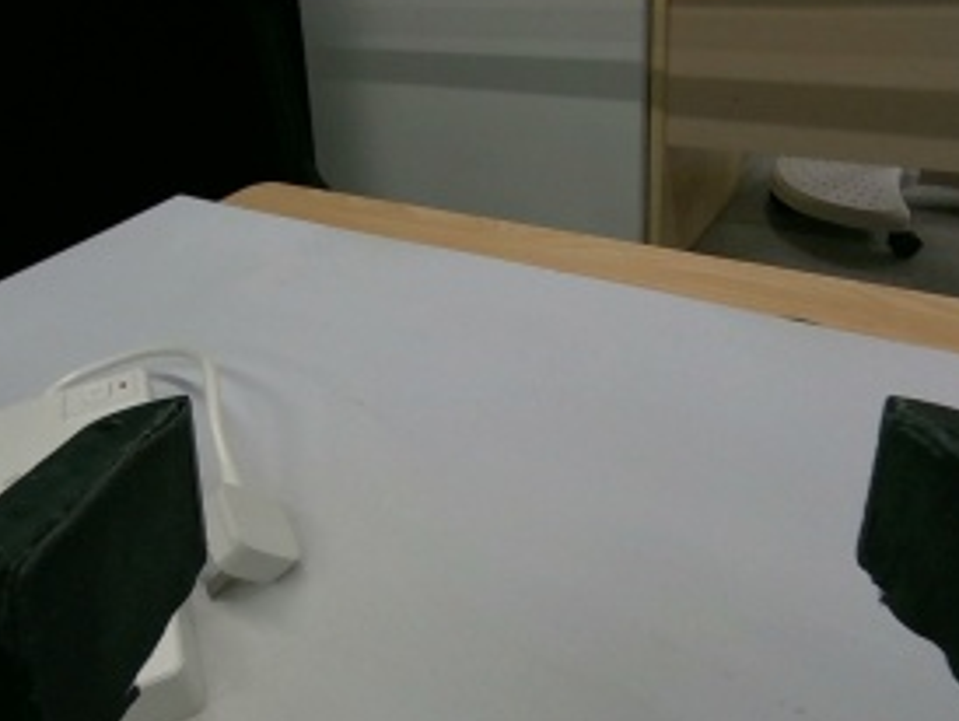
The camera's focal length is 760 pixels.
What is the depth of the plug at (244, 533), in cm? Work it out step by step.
Actual size ≈ 4.0 cm
Edges: (232, 485), (257, 584)
Size in pixels = √((257 - 232)² + (584 - 485)²) = 102 px
Distance from the camera = focal length · actual size / size in pixels = 760 · 4.0 / 102 = 29.8 cm
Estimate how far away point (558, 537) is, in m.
0.315
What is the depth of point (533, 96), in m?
1.545
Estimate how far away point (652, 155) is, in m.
1.497
